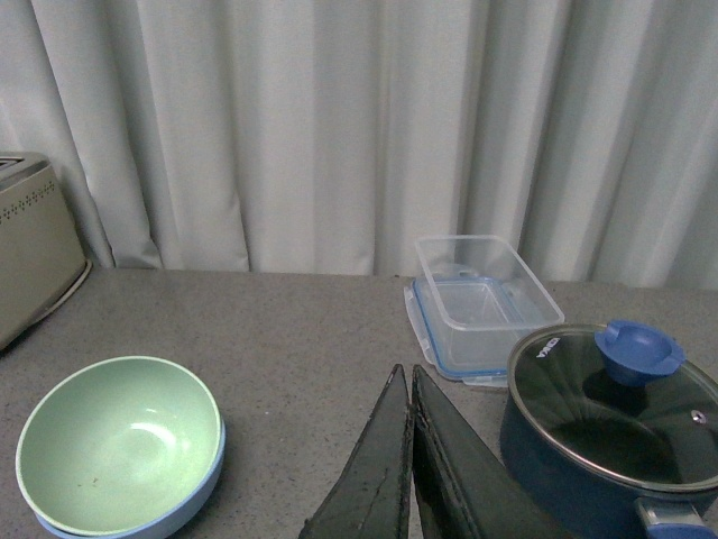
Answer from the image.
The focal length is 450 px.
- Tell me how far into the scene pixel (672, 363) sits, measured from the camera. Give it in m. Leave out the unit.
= 0.319
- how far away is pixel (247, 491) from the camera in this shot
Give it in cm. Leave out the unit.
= 38.0
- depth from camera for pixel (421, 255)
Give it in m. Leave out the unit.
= 0.610
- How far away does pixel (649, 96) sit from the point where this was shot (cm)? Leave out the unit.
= 57.6
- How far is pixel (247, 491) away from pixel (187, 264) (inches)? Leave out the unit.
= 16.5
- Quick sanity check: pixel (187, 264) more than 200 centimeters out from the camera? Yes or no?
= No
